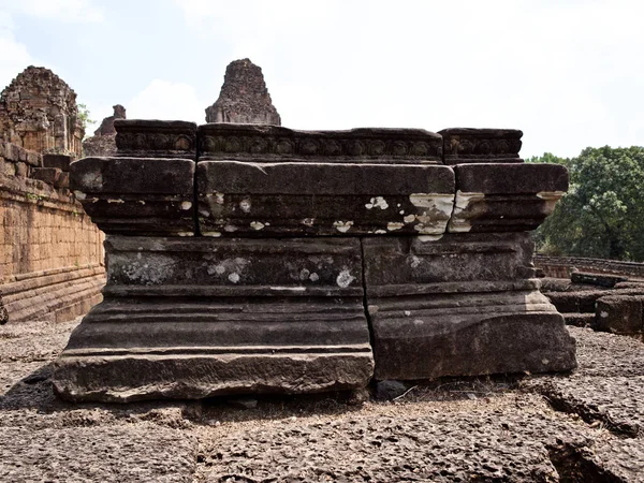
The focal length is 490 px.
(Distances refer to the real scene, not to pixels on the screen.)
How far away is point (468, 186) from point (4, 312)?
6.27 metres

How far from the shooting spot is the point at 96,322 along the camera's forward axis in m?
2.09

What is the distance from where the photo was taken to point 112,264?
7.34 ft

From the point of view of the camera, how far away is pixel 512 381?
2289 millimetres

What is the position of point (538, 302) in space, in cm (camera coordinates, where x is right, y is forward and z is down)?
(106, 238, 30)

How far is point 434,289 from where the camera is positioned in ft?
7.66

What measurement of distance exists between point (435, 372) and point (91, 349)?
149cm

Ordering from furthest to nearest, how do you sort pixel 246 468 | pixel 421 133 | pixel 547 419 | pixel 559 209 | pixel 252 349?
pixel 559 209 → pixel 421 133 → pixel 252 349 → pixel 547 419 → pixel 246 468

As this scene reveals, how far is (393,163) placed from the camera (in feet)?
7.85

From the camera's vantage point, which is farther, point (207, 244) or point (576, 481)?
point (207, 244)

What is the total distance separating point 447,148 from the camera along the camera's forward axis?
2.50 metres

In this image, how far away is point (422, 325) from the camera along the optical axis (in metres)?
2.23

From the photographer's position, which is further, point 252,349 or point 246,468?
point 252,349

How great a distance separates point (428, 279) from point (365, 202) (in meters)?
0.50

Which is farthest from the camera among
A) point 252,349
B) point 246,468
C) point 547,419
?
point 252,349

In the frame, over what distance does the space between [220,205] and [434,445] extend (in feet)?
4.34

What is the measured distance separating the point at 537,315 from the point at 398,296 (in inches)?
26.1

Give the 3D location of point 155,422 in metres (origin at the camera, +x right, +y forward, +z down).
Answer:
(-0.62, 1.81, 0.67)

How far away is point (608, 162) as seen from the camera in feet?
96.7

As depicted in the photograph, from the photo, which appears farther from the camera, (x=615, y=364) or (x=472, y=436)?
(x=615, y=364)

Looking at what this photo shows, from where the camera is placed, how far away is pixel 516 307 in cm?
234

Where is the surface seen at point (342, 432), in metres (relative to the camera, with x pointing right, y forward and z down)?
(0.07, 1.61, 0.63)

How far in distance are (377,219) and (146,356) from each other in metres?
1.18
